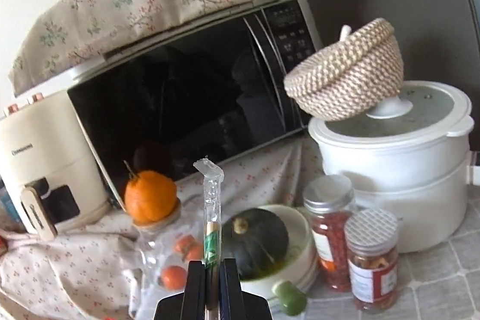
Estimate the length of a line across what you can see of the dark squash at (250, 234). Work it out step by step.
Real span: about 8.7 cm
Edges: (240, 213), (270, 273)
Apparent span = sqrt((270 - 240)^2 + (273 - 213)^2) = 67 px
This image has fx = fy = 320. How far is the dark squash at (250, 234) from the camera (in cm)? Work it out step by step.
Depth = focal length * real span / apparent span = 320 * 8.7 / 67 = 41.6 cm
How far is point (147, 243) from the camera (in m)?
0.48
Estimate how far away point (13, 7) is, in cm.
63.8
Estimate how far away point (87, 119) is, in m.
0.50
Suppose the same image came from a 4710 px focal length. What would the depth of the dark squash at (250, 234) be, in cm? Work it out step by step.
Depth = focal length * real span / apparent span = 4710 * 8.7 / 67 = 611.6 cm
